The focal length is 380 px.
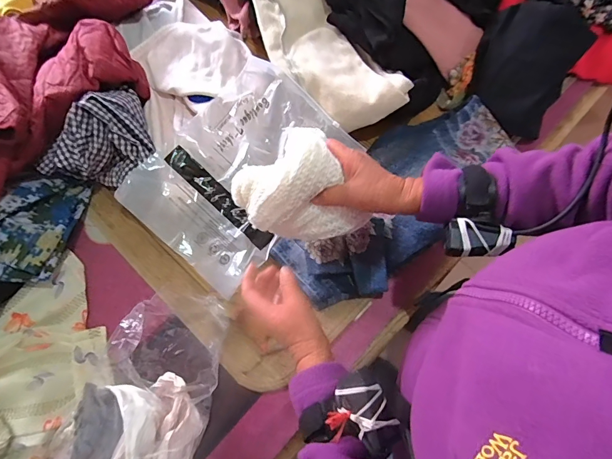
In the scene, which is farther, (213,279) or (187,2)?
(187,2)

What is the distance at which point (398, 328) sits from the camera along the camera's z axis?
61.3 centimetres

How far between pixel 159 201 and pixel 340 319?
1.201 ft

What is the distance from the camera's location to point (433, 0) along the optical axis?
721mm

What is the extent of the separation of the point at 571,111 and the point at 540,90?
157mm

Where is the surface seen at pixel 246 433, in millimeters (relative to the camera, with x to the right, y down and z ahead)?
(-87, 297, 554)

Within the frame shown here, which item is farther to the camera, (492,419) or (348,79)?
(348,79)

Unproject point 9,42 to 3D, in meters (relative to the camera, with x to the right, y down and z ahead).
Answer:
(-0.495, -0.311, 0.634)

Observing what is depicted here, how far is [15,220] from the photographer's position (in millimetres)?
595

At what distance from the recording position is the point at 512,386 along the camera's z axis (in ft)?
0.633

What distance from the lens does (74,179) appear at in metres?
0.678

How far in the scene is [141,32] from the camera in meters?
0.753

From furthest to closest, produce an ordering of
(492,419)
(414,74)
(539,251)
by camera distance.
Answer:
(414,74) > (539,251) > (492,419)

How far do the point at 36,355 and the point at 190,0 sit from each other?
29.90 inches

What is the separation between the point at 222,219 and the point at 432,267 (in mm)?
367

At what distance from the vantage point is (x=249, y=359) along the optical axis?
59.5 centimetres

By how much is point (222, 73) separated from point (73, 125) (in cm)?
27.2

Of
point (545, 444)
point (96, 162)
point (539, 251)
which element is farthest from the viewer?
point (96, 162)

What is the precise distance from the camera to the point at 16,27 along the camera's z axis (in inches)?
26.21

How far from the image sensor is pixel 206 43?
724mm

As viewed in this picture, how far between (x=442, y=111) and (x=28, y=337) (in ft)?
2.663

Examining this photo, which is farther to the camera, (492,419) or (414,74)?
(414,74)

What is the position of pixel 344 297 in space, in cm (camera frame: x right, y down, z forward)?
(6.2, 11.0, 61.1)
